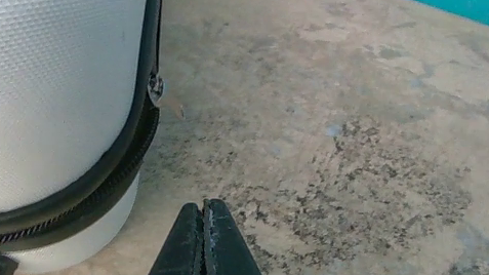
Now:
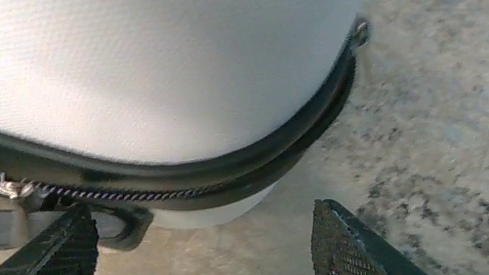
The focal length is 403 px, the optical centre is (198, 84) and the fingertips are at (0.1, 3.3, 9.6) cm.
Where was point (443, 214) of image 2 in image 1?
[271, 214]
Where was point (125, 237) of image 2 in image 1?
out of view
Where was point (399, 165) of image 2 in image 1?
[236, 181]
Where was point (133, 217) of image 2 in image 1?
out of view
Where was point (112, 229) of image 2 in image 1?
out of view
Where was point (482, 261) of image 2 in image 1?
[300, 243]
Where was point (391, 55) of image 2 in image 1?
[224, 92]
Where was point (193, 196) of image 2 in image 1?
[33, 234]
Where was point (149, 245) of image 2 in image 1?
out of view
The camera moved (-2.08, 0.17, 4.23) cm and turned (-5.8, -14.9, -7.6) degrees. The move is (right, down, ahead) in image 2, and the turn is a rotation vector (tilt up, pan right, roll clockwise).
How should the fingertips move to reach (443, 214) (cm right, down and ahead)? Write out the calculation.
Same point in image 1: (271, 214)
Lens distortion: small
With the camera's turn undone = (271, 214) rotated by (5.8, 14.9, 7.6) degrees = (366, 195)
Parallax in x = 366 − 443 = -77 px
Pixels from centre = 366 − 198 = 168 px
Depth = (focal length × move right − pixels from centre × move ahead) / parallax = (403 × (-2.08) − 168 × 4.23) / (-77) = (-838.24 − 710.64) / (-77) = -1548.88 / (-77) = 20.1 cm
Right of the camera ≈ 12.4 cm
Down from the camera ≈ 6.6 cm
From the fingertips = (right, down, depth) − fingertips = (12.4, 6.6, 20.1) − (0.1, 3.3, 9.6) = (12.3, 3.3, 10.5) cm
Between the fingers? no
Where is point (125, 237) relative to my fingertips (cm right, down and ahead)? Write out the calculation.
Same point in image 1: out of view, so can't triangulate
Estimated depth ≈ 12.9 cm
Right of the camera = (x − centre x) × depth / focal length = (125 − 198) × 12.9 / 403 = -2.3 cm
Down from the camera = (y − centre y) × depth / focal length = (237 − 84) × 12.9 / 403 = 4.9 cm
From the fingertips = (right, down, depth) − fingertips = (-2.3, 4.9, 12.9) − (0.1, 3.3, 9.6) = (-2.4, 1.6, 3.3) cm
Between the fingers? no
